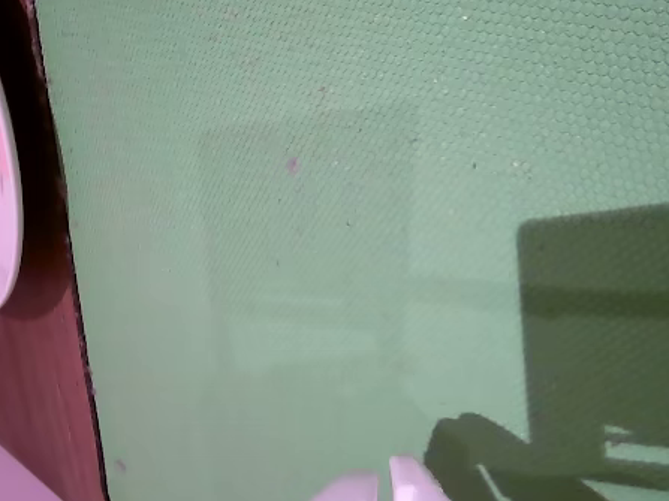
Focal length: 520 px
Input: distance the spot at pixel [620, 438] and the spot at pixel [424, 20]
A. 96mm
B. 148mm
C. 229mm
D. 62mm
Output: A. 96mm
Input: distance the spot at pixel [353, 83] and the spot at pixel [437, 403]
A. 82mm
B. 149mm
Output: A. 82mm
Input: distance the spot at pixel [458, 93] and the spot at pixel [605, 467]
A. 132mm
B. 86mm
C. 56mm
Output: B. 86mm
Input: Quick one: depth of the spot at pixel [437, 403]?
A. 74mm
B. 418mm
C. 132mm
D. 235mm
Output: C. 132mm
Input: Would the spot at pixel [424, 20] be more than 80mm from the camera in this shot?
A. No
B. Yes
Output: B. Yes
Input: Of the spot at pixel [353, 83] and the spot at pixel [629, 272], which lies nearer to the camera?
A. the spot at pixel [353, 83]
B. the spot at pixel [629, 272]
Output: B. the spot at pixel [629, 272]
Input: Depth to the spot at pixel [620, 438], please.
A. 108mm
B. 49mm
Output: A. 108mm
